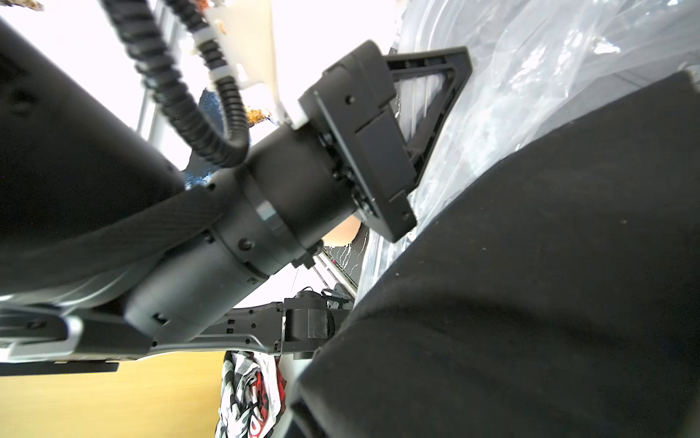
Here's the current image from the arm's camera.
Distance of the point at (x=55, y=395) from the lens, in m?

0.626 meters

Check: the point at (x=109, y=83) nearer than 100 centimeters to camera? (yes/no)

yes

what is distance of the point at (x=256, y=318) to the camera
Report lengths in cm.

33.1 centimeters

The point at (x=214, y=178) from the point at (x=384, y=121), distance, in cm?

7.3 centimeters

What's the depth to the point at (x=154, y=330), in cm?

10.0 centimeters

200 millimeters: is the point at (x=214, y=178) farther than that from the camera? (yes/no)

no

